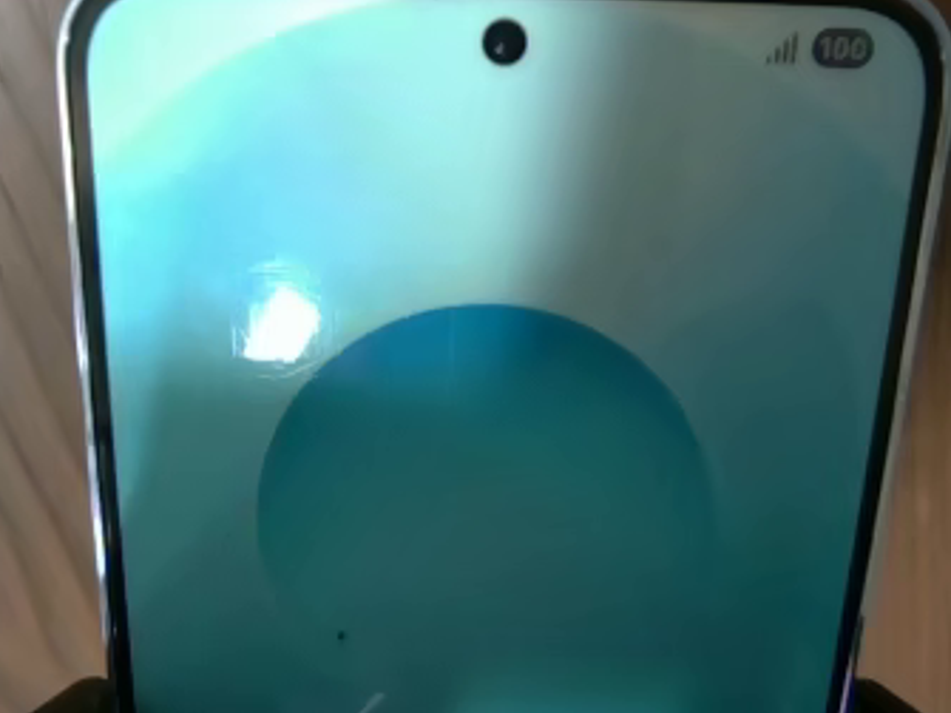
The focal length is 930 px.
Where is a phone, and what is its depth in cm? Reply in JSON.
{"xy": [503, 208], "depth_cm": 7.4}
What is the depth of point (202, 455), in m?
0.081
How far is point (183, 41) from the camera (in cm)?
7.1
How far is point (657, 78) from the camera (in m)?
0.071
